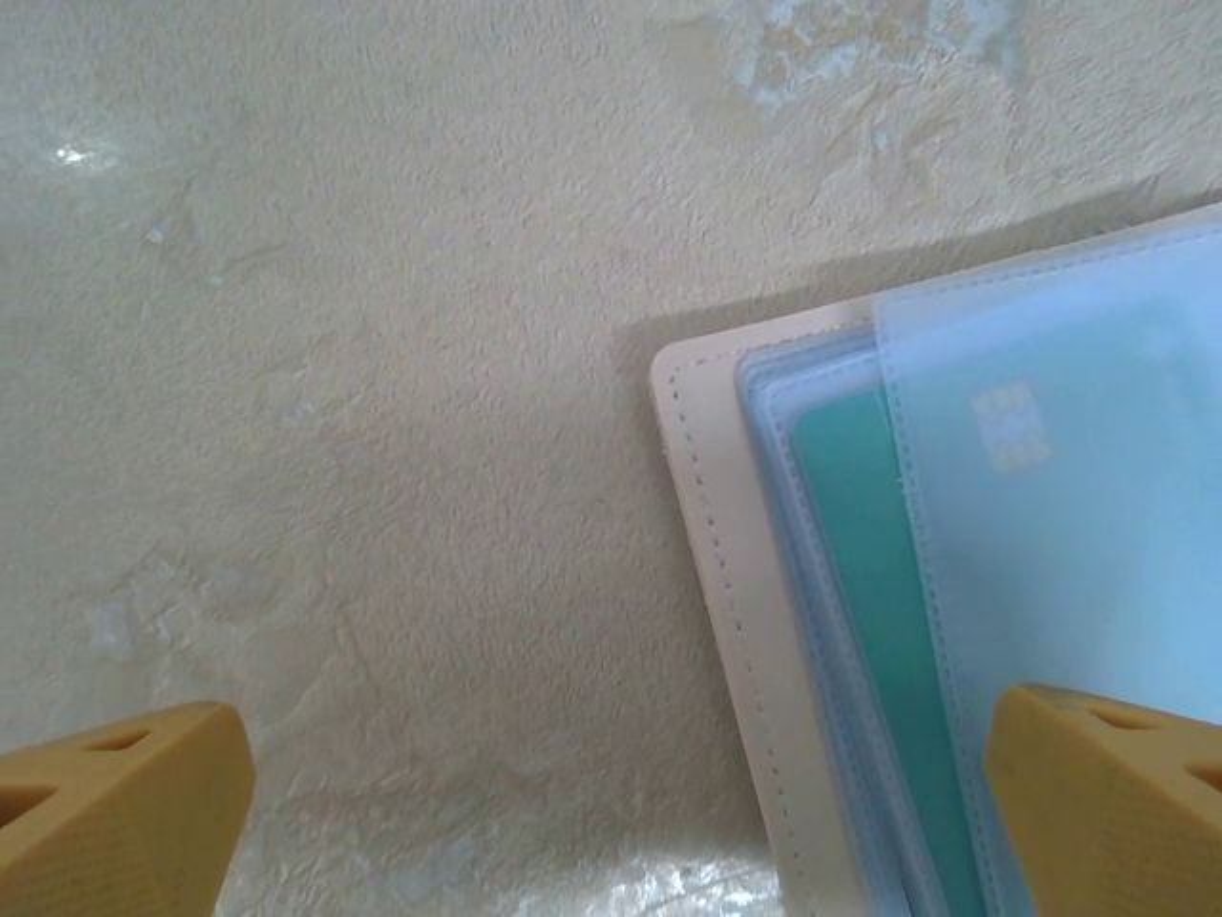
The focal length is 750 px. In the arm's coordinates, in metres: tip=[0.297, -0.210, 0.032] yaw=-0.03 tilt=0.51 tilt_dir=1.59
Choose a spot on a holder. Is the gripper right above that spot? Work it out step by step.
Holder: at (711, 574)
Going straight down, the gripper lands at: (612, 691)
Error right in the picture ≈ 0.014 m
Error up in the picture ≈ 0.017 m
Picture right, in the arm's axes = (cos(yaw), sin(yaw)) = (cos(-0.03), sin(-0.03)) = (1.000, -0.030)
Picture up, in the arm's axes = (-sin(yaw), cos(yaw)) = (0.030, 1.000)
Move = error right × picture right + error up × picture up = 0.014 × (1.000, -0.030) + 0.017 × (0.030, 1.000) = (0.015, 0.017) m
Goal = tip + move = (0.297, -0.210) + (0.015, 0.017) = (0.312, -0.193) m
Length of the move = √(0.015² + 0.017²) = 0.023 m
Lined up (within 0.02 m)? 0.023 ≥ 0.02, so no
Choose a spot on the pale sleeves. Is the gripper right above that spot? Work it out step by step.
Pale sleeves: at (1070, 553)
Going straight down, the gripper lands at: (612, 691)
Error right in the picture ≈ 0.069 m
Error up in the picture ≈ 0.021 m
Picture right, in the arm's axes = (cos(yaw), sin(yaw)) = (cos(-0.03), sin(-0.03)) = (1.000, -0.030)
Picture up, in the arm's axes = (-sin(yaw), cos(yaw)) = (0.030, 1.000)
Move = error right × picture right + error up × picture up = 0.069 × (1.000, -0.030) + 0.021 × (0.030, 1.000) = (0.070, 0.019) m
Goal = tip + move = (0.297, -0.210) + (0.070, 0.019) = (0.367, -0.191) m
Length of the move = √(0.070² + 0.019²) = 0.073 m
Lined up (within 0.02 m)? 0.073 ≥ 0.02, so no
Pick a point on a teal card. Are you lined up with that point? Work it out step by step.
Teal card: at (858, 574)
Going straight down, the gripper lands at: (612, 691)
Error right in the picture ≈ 0.038 m
Error up in the picture ≈ 0.017 m
Picture right, in the arm's axes = (cos(yaw), sin(yaw)) = (cos(-0.03), sin(-0.03)) = (1.000, -0.030)
Picture up, in the arm's axes = (-sin(yaw), cos(yaw)) = (0.030, 1.000)
Move = error right × picture right + error up × picture up = 0.038 × (1.000, -0.030) + 0.017 × (0.030, 1.000) = (0.039, 0.016) m
Goal = tip + move = (0.297, -0.210) + (0.039, 0.016) = (0.336, -0.194) m
Length of the move = √(0.039² + 0.016²) = 0.042 m
Lined up (within 0.02 m)? 0.042 ≥ 0.02, so no
